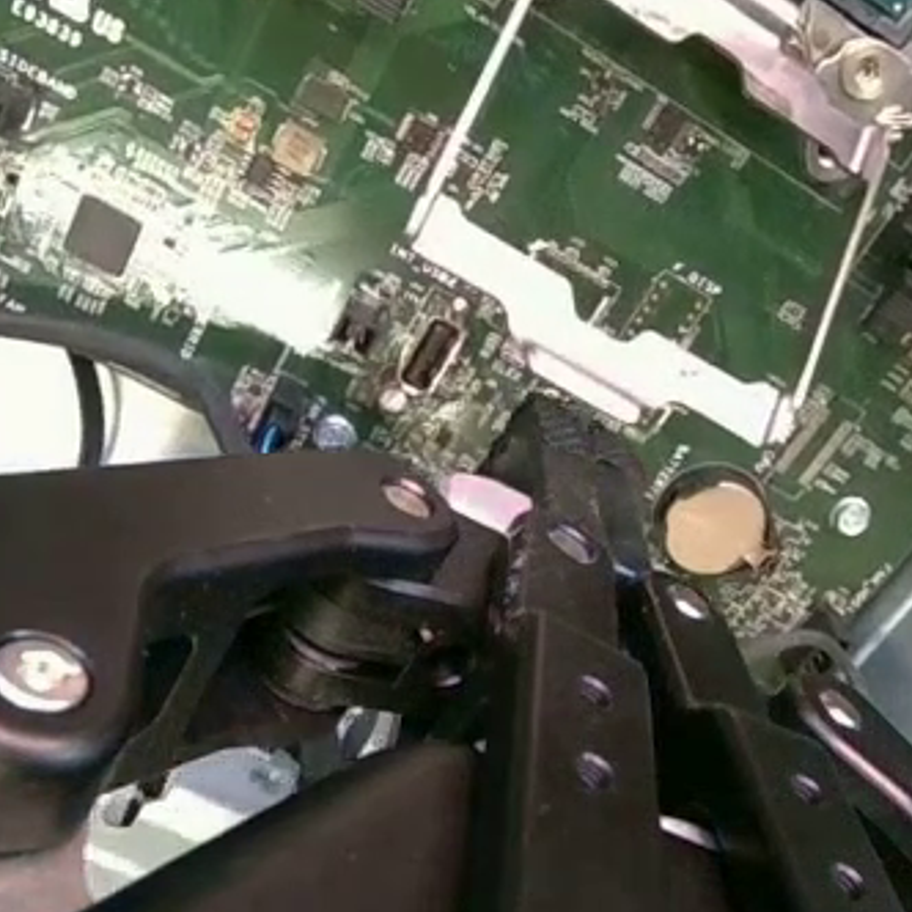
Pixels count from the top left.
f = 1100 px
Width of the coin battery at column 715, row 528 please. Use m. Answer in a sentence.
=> The coin battery at column 715, row 528 is roughly 0.021 meters across.
